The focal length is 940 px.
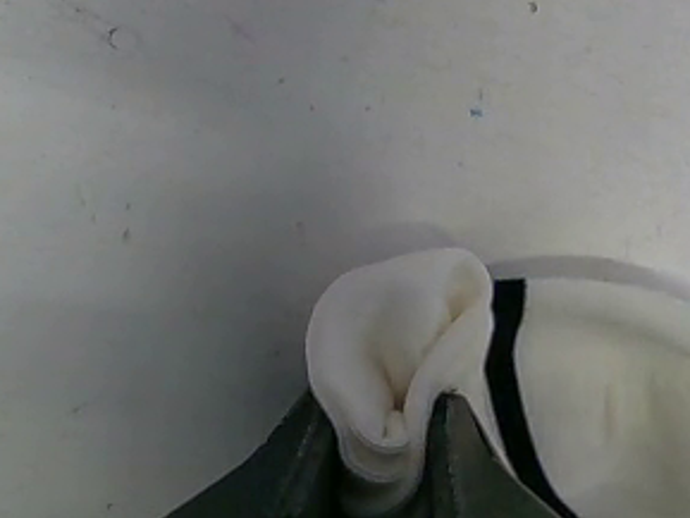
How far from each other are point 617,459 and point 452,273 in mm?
61

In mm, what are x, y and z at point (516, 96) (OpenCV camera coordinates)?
(27, -25, 143)

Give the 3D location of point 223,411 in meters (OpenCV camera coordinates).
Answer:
(-0.019, 0.024, 0.150)

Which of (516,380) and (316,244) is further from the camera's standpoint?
(516,380)

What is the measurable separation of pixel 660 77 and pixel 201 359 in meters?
0.086

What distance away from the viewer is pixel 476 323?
0.505 ft

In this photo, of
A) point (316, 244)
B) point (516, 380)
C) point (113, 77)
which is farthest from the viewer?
point (516, 380)

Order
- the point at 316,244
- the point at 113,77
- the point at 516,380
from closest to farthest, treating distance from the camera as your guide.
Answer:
the point at 113,77 → the point at 316,244 → the point at 516,380

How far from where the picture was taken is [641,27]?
0.145m

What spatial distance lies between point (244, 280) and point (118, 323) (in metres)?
0.019

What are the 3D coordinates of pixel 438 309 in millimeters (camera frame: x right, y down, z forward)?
(15, 8, 150)

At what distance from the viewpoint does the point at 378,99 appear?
0.444 ft

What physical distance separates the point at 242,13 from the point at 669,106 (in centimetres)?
7.4

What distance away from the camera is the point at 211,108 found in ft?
0.419

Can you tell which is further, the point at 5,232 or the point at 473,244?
the point at 473,244

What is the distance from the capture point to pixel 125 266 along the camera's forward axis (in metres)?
0.134

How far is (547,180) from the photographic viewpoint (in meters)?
0.152

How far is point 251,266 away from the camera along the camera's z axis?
0.140m

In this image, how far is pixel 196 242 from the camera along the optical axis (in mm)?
136

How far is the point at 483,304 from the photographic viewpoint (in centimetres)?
15.3

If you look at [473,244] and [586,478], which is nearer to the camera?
[473,244]

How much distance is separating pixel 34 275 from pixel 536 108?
0.255 ft

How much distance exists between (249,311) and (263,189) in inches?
0.78
